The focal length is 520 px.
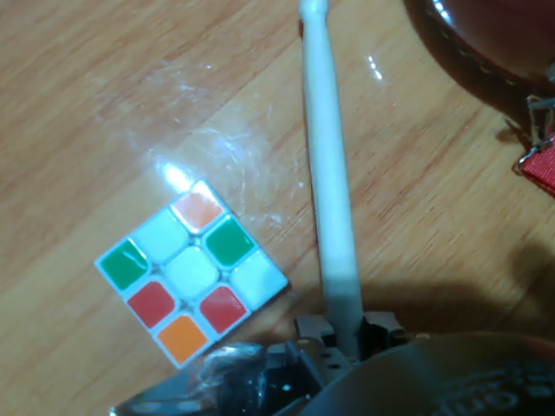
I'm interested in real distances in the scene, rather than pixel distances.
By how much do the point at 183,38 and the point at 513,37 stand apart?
15.1cm

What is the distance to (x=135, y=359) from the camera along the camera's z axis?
25.4cm

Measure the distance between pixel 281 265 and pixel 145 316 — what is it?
0.266ft

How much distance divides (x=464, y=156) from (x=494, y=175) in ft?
0.057

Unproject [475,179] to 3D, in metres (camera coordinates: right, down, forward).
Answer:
(0.099, -0.014, 0.267)

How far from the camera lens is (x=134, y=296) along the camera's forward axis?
0.659ft

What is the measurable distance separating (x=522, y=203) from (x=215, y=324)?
0.546 ft

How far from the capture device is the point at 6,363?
0.251m

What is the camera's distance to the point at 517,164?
0.268m

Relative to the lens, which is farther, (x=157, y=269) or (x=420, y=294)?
(x=420, y=294)

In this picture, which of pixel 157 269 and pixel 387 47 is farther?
pixel 387 47

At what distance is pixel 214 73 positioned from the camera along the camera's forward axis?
0.264 m

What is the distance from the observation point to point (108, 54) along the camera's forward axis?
10.31 inches

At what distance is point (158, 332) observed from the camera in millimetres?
201

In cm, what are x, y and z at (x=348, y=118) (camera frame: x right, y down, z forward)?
(3.6, -4.5, 26.6)

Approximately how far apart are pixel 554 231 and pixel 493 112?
0.067m

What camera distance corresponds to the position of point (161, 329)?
7.90 inches

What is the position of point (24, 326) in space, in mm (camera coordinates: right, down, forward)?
(-124, 58, 252)

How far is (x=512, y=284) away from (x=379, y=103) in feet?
0.366

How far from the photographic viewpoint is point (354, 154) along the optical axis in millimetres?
265
